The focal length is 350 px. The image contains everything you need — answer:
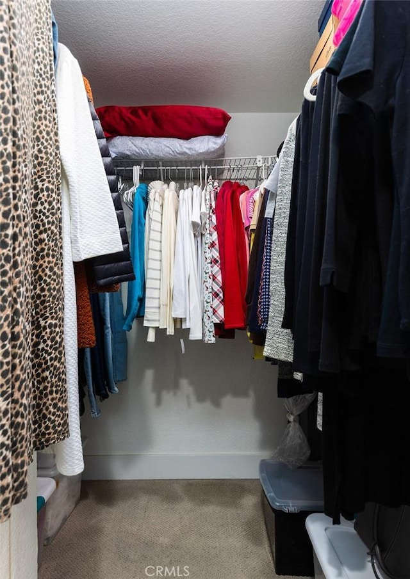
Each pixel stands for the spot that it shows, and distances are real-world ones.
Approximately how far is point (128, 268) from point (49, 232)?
295 millimetres

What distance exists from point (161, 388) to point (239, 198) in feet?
4.16

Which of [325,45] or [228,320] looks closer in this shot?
[325,45]

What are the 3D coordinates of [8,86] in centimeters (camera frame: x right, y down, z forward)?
(-32, -33, 57)

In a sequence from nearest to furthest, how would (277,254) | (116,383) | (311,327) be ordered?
1. (311,327)
2. (277,254)
3. (116,383)

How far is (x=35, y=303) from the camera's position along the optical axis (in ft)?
2.44

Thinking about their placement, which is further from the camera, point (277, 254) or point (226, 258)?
point (226, 258)

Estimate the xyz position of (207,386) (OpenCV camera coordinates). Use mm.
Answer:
(14, 620, 2215)

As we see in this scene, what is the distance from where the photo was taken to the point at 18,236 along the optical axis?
1.97ft

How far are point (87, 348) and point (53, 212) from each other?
0.95 metres

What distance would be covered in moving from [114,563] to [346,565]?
0.97 m

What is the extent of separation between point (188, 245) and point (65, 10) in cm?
105

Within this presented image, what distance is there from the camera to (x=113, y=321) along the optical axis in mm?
1870

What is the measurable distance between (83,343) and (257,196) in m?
1.03

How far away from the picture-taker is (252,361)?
2213 mm

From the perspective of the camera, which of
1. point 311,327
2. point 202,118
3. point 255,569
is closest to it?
point 311,327

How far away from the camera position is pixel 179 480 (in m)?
2.14

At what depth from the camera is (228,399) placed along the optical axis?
222cm

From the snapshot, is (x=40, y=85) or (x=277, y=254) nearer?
(x=40, y=85)

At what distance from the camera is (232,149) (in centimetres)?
217

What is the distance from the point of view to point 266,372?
2217 mm

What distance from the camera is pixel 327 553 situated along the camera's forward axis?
1.13 metres

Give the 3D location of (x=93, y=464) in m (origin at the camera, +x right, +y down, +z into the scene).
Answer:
(-0.69, 1.09, 2.16)
